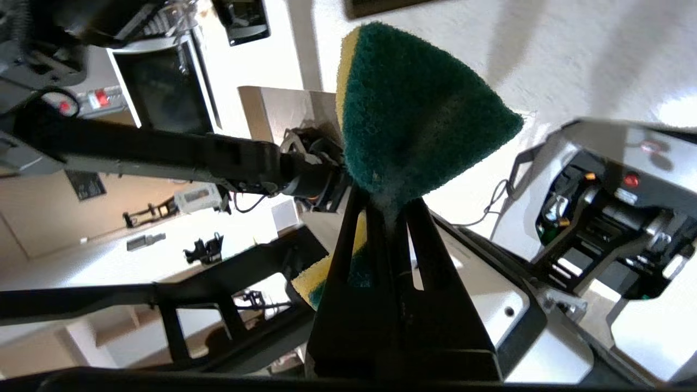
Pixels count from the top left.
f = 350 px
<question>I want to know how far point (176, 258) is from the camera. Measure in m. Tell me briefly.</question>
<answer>In this image, the depth of point (176, 258) is roughly 3.47m.</answer>
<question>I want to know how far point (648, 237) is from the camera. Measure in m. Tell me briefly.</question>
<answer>In this image, the depth of point (648, 237) is roughly 0.84m.</answer>
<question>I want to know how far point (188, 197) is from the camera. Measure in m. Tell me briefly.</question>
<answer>In this image, the depth of point (188, 197) is roughly 2.29m.</answer>
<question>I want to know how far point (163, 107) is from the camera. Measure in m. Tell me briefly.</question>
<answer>In this image, the depth of point (163, 107) is roughly 1.30m.</answer>
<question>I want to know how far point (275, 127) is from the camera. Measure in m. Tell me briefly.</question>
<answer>In this image, the depth of point (275, 127) is roughly 3.54m.</answer>
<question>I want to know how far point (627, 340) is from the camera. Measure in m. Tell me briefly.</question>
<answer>In this image, the depth of point (627, 340) is roughly 0.92m.</answer>
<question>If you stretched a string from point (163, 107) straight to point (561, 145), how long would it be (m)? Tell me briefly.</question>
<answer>Point (561, 145) lies at a distance from point (163, 107) of about 1.33m.</answer>
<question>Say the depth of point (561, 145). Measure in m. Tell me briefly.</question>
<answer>Point (561, 145) sits 0.93m from the camera.</answer>
